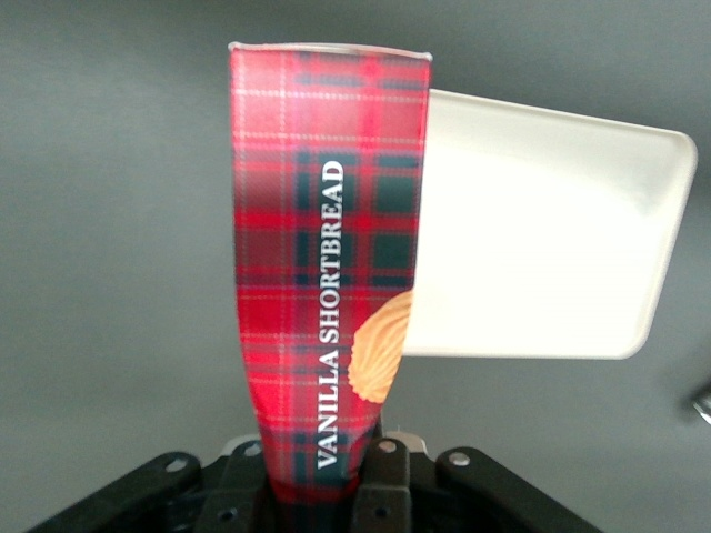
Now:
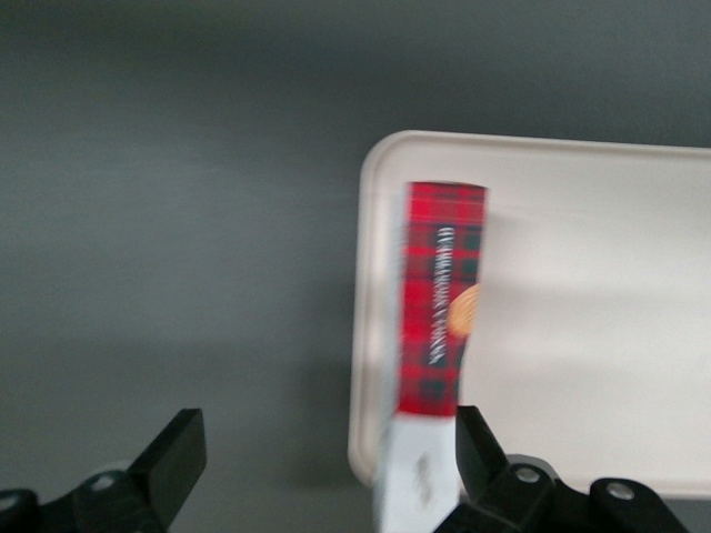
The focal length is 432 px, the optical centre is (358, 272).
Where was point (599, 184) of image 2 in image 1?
[527, 138]
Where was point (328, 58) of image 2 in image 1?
[339, 17]
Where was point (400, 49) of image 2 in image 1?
[396, 16]
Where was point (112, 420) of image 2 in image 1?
[151, 302]
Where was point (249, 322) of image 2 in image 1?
hidden
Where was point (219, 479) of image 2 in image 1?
[236, 348]
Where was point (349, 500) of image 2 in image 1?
hidden
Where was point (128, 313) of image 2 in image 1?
[166, 215]
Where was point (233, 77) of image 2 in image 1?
[262, 23]
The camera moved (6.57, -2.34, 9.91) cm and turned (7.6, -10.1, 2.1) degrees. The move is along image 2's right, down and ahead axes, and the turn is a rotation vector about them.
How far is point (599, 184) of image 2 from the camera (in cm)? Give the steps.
In image 1: (527, 138)
Lens distortion: small
With the camera's turn undone = (527, 138) rotated by (-7.6, 10.1, -2.1) degrees = (610, 182)
Parallax in x = 610 - 599 = 11 px
Pixels from centre = 610 - 358 = 252 px
Depth = (focal length * move right - pixels from centre * move ahead) / parallax = (432 * 6.57 - 252 * 9.91) / 11 = (2838.24 - 2497.32) / 11 = 340.92 / 11 = 31.0 cm
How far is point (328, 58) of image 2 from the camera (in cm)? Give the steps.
In image 1: (339, 17)
Lens distortion: small
With the camera's turn undone = (339, 17) rotated by (-7.6, 10.1, -2.1) degrees = (407, 87)
Parallax in x = 407 - 328 = 79 px
Pixels from centre = 407 - 358 = 49 px
Depth = (focal length * move right - pixels from centre * move ahead) / parallax = (432 * 6.57 - 49 * 9.91) / 79 = (2838.24 - 485.59) / 79 = 2352.65 / 79 = 29.8 cm
